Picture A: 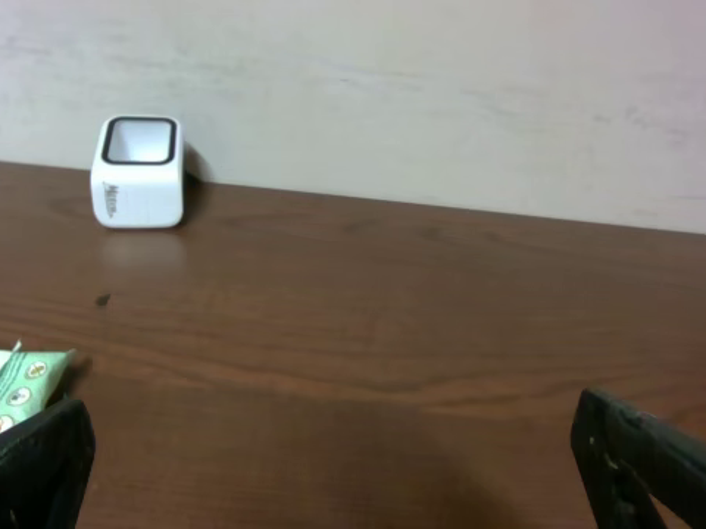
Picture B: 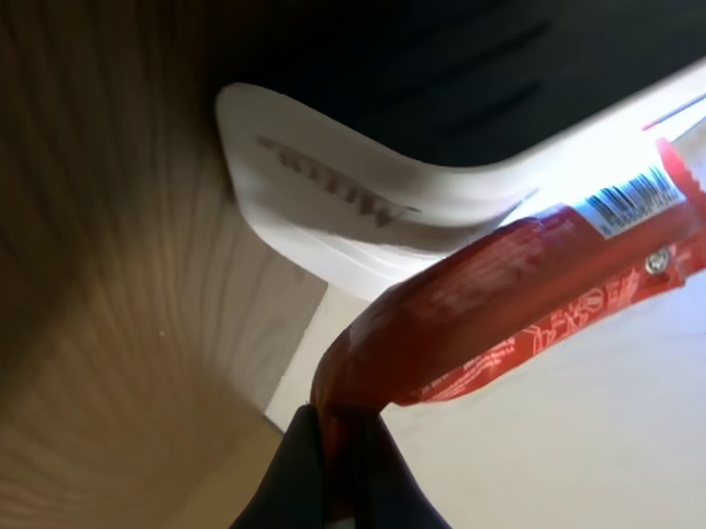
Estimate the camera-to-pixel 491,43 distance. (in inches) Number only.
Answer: 3.9
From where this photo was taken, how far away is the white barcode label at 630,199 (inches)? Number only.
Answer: 3.5
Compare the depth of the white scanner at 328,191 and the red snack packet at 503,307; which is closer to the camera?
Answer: red snack packet
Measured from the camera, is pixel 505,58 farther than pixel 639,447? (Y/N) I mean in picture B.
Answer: N
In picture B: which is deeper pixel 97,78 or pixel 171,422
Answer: pixel 171,422
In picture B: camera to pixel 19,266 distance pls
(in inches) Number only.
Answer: 3.7
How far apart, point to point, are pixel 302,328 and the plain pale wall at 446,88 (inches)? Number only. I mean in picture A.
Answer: 12.7
